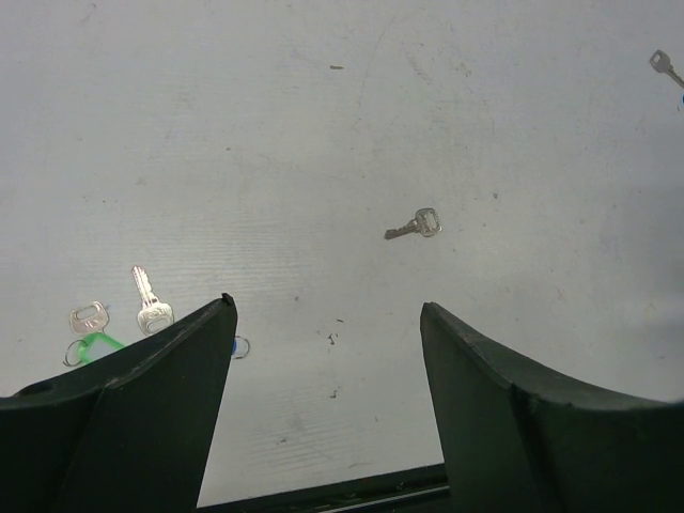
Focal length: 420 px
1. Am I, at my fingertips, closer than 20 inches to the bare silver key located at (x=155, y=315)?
yes
